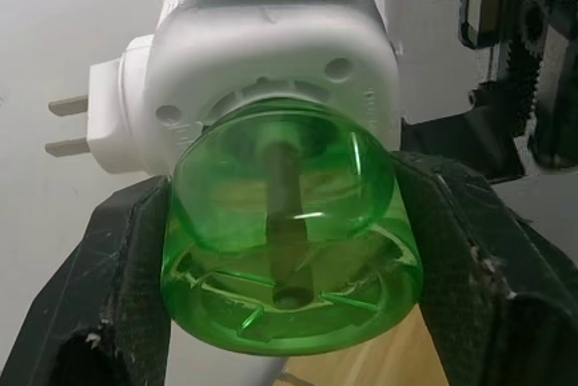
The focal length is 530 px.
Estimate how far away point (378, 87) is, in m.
0.100
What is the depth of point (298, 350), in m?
0.093
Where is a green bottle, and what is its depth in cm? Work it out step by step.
Position in the image: (291, 254)
Opposite edges: (291, 100), (291, 354)
Size in pixels = 354 - 100 = 254 px
Real size ≈ 4.4 cm
Distance from the camera = focal length · real size / size in pixels = 530 · 4.4 / 254 = 9.2 cm
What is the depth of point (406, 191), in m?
0.091
